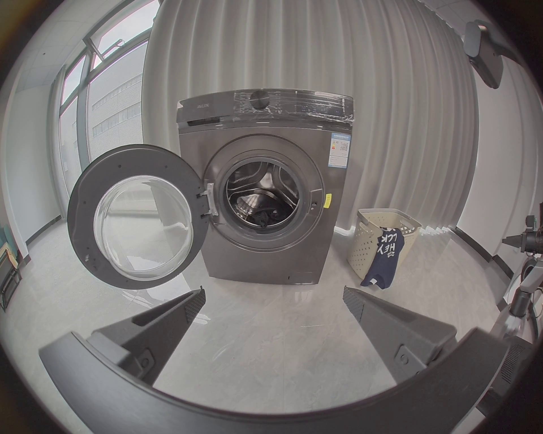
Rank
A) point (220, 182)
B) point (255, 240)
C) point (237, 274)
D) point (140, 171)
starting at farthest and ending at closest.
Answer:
point (237, 274) > point (255, 240) > point (220, 182) > point (140, 171)

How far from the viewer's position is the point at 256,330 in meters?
0.51

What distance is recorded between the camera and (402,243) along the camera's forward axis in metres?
0.56

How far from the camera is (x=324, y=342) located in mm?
453

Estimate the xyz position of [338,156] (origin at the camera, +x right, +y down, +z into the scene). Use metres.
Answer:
(0.216, -0.195, 0.428)

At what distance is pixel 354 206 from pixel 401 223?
0.39m

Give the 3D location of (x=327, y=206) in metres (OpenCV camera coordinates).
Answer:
(0.202, -0.037, 0.507)

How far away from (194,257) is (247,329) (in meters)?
0.37

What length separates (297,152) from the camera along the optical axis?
1.443 feet

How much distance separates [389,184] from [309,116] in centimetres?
107.2

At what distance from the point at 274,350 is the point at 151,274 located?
513 millimetres

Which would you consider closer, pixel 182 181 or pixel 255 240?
pixel 182 181

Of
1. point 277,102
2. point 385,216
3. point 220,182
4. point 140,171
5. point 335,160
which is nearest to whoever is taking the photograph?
point 140,171

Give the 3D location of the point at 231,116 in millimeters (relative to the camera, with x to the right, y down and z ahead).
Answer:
(-123, -308, 385)

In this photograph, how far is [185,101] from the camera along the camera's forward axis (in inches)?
14.39

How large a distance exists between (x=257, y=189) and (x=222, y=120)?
0.42 m

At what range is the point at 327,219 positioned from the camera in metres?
0.53

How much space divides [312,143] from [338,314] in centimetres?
71.9

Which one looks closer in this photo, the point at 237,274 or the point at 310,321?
the point at 310,321

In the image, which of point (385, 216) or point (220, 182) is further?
point (385, 216)

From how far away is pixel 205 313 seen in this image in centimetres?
55.7

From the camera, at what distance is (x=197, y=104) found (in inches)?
14.53

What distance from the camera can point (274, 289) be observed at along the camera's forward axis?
706mm
